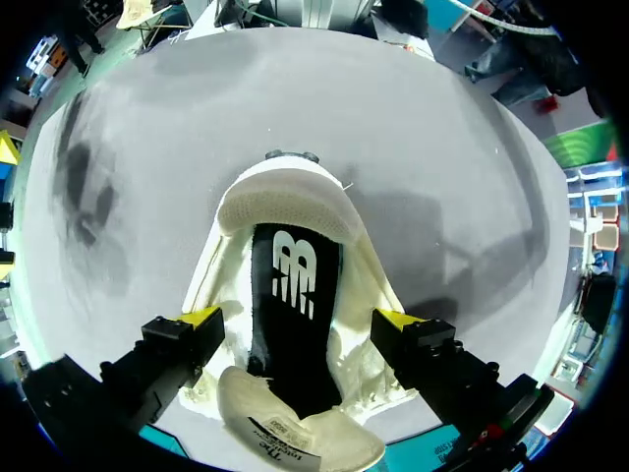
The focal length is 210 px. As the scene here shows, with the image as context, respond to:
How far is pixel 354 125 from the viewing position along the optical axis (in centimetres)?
17.3

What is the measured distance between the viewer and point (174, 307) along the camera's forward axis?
16.7 centimetres

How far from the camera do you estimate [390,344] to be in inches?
3.13

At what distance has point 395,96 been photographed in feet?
0.57

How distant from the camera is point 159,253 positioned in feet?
0.54

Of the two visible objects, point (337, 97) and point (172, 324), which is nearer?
point (172, 324)

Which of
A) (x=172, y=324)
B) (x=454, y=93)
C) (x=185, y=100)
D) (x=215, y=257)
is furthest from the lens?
(x=454, y=93)

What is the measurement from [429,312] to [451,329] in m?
0.15

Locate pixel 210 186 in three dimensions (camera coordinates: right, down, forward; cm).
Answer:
(-8.5, -4.3, 16.7)

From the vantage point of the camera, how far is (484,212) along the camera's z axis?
187mm

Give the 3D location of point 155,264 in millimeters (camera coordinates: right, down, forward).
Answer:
(-149, 28, 165)

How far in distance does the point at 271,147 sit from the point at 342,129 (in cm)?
6.7

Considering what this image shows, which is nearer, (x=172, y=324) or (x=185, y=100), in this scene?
(x=172, y=324)

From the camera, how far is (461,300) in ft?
0.62

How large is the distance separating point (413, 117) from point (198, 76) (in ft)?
0.80

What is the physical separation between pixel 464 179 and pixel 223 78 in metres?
0.29

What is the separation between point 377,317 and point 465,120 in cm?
27.3

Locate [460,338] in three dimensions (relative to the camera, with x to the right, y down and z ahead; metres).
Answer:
(0.200, 0.135, 0.191)

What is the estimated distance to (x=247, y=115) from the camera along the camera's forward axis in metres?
0.17

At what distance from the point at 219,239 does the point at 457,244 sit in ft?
0.74

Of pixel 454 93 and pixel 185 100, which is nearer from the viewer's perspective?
pixel 185 100

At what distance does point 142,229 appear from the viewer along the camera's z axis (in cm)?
16.2

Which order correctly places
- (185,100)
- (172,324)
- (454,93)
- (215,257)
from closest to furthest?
(172,324) < (215,257) < (185,100) < (454,93)
